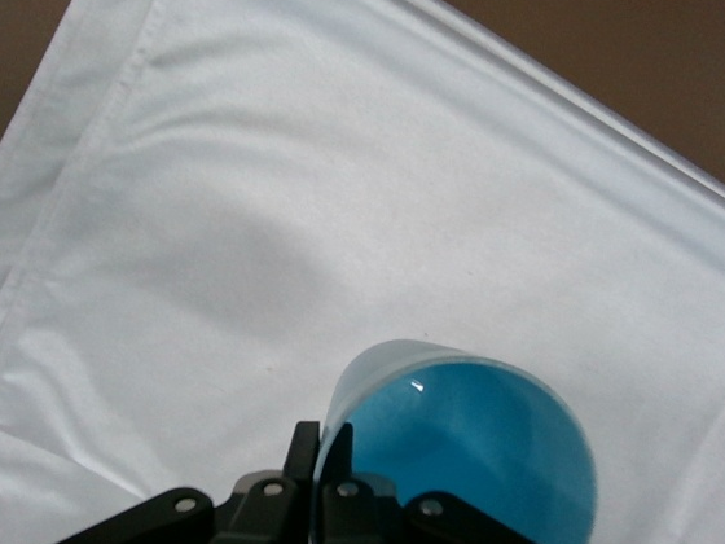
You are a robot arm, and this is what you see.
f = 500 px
Which of pixel x=361, y=490 and pixel x=421, y=340 is at the greater distance from the camera?
=> pixel x=421, y=340
Quick one: depth of pixel x=589, y=166 in m?
=> 0.306
Can you tell how far pixel x=150, y=115 is from the camera in m?
=> 0.300
Tell me the distance from the camera to pixel x=152, y=258. [m]
=> 0.311
How far does the camera sit from pixel x=240, y=349 in m?
=> 0.320
What's the camera's distance to pixel x=36, y=86 in m?
=> 0.297
